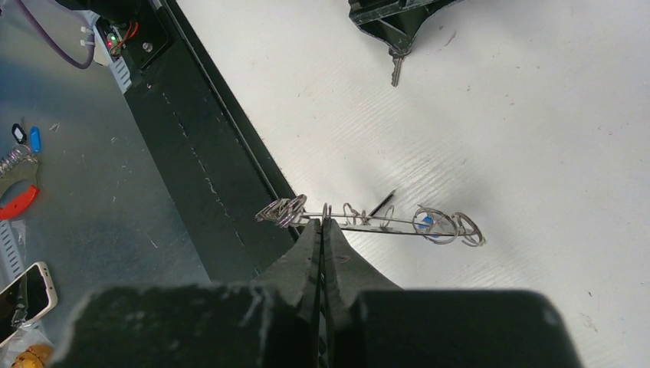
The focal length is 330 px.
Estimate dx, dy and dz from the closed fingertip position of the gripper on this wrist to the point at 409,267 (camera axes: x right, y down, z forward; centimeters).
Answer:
(8.7, 6.5, 18.9)

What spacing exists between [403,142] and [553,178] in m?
0.141

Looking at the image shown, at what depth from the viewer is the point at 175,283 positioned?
442 mm

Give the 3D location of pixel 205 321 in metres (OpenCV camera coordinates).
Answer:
(-0.011, 0.013, 0.031)

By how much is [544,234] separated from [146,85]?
1.747 ft

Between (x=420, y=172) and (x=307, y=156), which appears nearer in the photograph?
(x=420, y=172)

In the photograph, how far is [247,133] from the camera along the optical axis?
0.417 metres

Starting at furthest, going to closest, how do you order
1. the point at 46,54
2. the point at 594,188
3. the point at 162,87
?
the point at 46,54 → the point at 162,87 → the point at 594,188

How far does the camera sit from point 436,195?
1.094 feet

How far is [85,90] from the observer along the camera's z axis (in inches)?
20.84

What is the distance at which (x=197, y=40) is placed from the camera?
1.489 feet

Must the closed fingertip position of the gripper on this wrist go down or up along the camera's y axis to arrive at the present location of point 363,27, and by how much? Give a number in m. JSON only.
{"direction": "up", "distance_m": 0.164}

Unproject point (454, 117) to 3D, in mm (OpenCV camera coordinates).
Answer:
(129, -70, 332)

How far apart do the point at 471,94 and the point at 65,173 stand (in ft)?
1.998

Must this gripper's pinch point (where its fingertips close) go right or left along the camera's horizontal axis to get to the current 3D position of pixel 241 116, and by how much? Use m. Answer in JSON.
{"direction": "left", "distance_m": 0.105}

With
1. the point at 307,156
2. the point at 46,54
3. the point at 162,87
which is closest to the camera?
the point at 307,156

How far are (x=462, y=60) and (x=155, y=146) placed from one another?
1.345ft

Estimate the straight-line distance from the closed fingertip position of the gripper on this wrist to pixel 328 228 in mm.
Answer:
19

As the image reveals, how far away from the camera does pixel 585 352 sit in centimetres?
28.4

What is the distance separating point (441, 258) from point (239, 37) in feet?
1.192

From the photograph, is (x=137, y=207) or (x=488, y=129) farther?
(x=137, y=207)

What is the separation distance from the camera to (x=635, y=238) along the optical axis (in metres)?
0.277

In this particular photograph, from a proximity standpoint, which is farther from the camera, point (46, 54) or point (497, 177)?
point (46, 54)

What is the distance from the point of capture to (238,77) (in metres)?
0.426

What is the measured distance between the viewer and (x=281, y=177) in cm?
39.7

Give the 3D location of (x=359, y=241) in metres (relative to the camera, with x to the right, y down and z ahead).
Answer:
(0.036, 0.059, 0.358)

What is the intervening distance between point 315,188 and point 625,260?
0.953 feet
